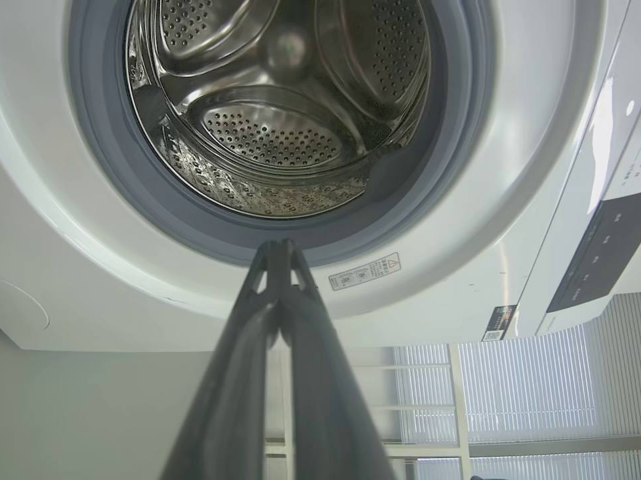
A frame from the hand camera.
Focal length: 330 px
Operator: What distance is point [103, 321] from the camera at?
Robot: It's roughly 40.3 centimetres from the lens.
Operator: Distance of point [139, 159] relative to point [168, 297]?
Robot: My estimate is 16.3 centimetres.
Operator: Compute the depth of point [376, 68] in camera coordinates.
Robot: That's 58.5 centimetres.
